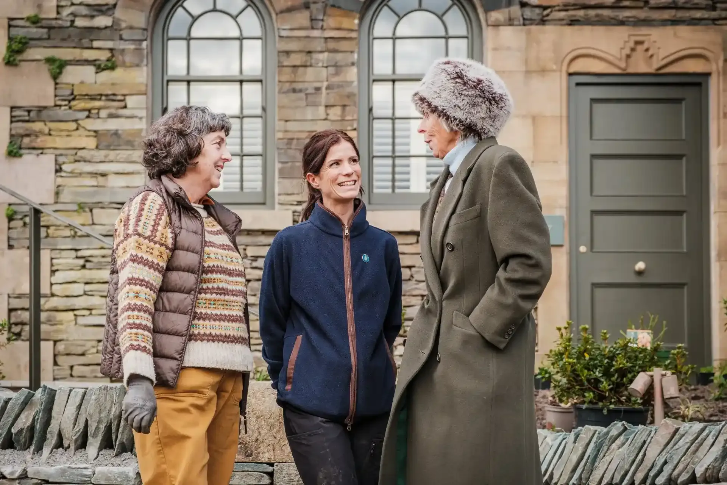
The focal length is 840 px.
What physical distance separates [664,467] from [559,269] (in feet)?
10.8

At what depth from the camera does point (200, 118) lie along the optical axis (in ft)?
8.96

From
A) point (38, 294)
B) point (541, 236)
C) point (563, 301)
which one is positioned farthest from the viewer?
point (563, 301)

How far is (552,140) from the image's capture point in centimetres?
683

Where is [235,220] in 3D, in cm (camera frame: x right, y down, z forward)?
(-43, -8, 284)

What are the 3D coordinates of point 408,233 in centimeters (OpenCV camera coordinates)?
(38, -7, 695)

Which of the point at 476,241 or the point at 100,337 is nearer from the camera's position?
the point at 476,241

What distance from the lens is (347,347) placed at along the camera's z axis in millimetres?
2648

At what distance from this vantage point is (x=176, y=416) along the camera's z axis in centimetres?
249

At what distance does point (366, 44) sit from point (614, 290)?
2926mm

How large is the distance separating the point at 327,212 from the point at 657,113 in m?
4.98

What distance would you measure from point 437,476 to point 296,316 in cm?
69

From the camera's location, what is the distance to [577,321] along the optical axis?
22.7ft

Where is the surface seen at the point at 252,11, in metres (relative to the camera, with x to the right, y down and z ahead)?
(-0.95, -1.97, 7.14)

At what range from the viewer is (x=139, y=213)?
2510mm

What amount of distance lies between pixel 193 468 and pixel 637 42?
567 centimetres

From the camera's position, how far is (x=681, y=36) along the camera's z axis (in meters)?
6.83

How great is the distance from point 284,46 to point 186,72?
0.92m

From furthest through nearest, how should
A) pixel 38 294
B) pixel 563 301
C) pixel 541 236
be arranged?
1. pixel 563 301
2. pixel 38 294
3. pixel 541 236

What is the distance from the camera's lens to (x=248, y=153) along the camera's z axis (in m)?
7.13

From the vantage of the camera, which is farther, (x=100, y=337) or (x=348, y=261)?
(x=100, y=337)

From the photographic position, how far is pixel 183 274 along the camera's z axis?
255 centimetres

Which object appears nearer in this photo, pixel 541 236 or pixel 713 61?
pixel 541 236
